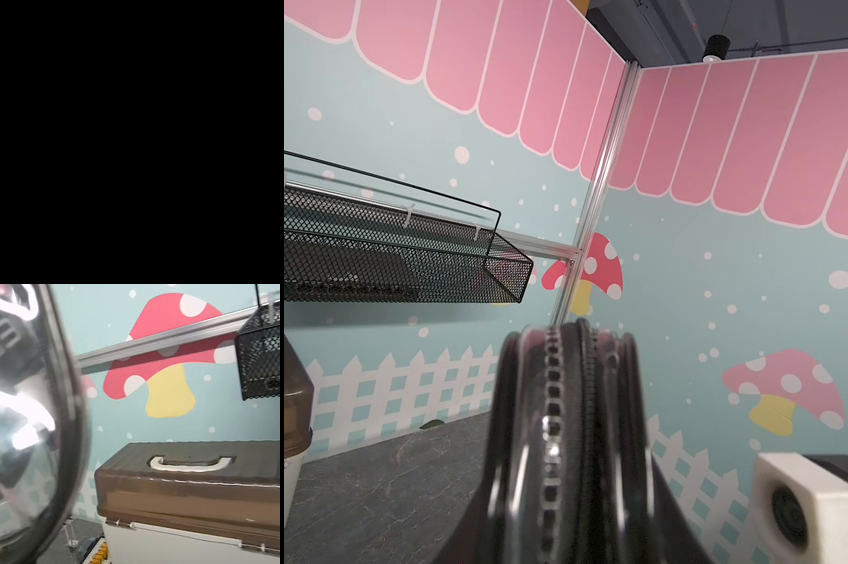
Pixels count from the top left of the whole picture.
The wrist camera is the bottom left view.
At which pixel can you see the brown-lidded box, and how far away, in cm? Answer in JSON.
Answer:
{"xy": [205, 478], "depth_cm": 51.4}

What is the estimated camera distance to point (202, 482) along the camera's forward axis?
1.673 feet

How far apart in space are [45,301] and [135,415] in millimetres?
675

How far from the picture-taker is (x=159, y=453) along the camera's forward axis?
629mm

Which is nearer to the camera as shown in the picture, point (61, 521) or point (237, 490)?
point (61, 521)

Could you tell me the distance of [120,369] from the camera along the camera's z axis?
2.396ft

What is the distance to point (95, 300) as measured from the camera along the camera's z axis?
71.5 cm

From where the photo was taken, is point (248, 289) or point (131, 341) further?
point (131, 341)

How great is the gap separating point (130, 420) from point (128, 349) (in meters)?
0.17

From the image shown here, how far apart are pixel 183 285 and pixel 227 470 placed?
0.33 meters

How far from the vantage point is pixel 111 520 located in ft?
1.89

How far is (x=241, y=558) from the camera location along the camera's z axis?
0.50 metres

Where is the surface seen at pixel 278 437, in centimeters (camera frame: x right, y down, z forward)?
(22.4, 2.4, 62.9)

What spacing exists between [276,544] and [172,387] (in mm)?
328

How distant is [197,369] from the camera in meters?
0.66

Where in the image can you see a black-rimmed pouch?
[48, 366]

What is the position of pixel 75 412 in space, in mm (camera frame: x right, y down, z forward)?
(-14, -2, 66)

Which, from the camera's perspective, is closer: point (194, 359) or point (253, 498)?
point (253, 498)

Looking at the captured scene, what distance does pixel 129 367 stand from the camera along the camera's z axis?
28.31 inches
